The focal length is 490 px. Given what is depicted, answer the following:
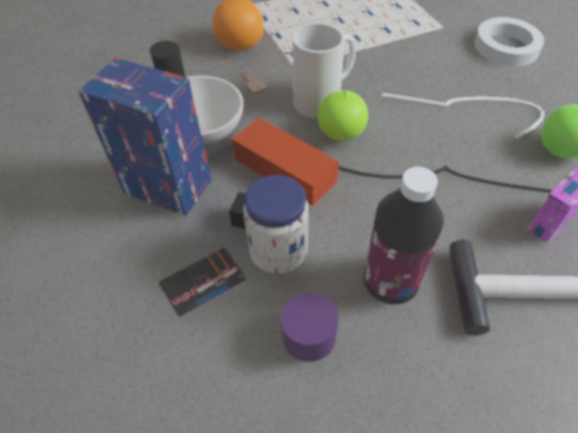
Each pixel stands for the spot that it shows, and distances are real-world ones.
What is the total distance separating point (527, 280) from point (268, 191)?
0.303 metres

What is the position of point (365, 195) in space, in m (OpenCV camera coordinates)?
(0.101, -0.027, 0.644)

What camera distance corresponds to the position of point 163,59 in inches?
28.66

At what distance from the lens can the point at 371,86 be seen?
2.573ft

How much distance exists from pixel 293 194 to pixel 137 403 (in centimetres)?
25.8

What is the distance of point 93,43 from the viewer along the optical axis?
86.3 centimetres

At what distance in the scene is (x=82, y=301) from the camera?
1.831 feet

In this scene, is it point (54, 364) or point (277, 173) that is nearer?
point (54, 364)

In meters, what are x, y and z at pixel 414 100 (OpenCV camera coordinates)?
(0.195, -0.180, 0.757)

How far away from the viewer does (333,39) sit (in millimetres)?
701

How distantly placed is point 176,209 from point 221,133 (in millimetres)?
123

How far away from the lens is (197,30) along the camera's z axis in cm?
88.5

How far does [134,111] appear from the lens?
0.510 m

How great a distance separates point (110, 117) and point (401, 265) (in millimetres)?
342

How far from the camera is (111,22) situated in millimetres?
902

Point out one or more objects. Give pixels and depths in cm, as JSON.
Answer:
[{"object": "block", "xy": [285, 159], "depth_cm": 63.4}, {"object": "bottle", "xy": [404, 238], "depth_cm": 44.9}, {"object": "card", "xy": [202, 281], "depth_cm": 56.8}]
